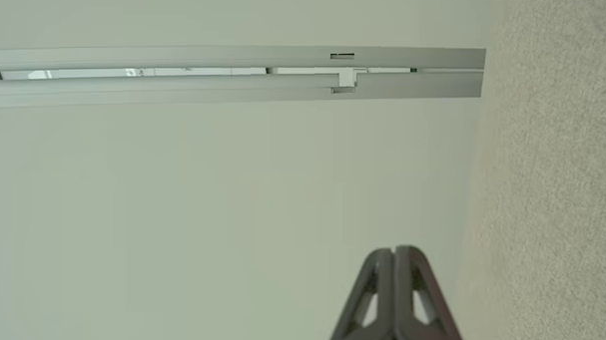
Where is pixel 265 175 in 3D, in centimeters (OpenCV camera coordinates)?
(-5.7, 1.1, 76.8)

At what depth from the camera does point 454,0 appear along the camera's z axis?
65.6 centimetres

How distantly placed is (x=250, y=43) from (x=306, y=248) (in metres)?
0.332

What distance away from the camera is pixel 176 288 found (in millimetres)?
855

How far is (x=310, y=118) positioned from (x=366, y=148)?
0.095m

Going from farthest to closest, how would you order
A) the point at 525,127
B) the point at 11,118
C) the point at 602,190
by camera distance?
the point at 11,118, the point at 525,127, the point at 602,190

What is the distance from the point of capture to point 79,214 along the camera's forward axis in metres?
0.813

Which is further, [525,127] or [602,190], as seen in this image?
[525,127]

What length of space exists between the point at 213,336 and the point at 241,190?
11.80 inches

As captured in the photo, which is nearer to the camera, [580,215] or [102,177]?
[580,215]

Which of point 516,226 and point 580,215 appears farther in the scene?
point 516,226

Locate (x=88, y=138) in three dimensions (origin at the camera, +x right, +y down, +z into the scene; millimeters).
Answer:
(-307, -43, 763)

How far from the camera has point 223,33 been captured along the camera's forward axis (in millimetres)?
694

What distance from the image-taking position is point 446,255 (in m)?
0.817

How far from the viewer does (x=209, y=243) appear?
2.687 ft

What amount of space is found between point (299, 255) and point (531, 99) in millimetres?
575

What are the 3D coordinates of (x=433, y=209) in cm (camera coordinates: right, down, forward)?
(21.3, 6.5, 78.2)

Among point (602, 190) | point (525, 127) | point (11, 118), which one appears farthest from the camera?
point (11, 118)

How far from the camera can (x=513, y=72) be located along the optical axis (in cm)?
33.4

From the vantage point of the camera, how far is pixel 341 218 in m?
0.794

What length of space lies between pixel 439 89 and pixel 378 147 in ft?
0.404

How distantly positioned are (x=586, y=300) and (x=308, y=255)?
2.013 ft

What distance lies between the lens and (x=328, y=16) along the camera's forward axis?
2.219 ft
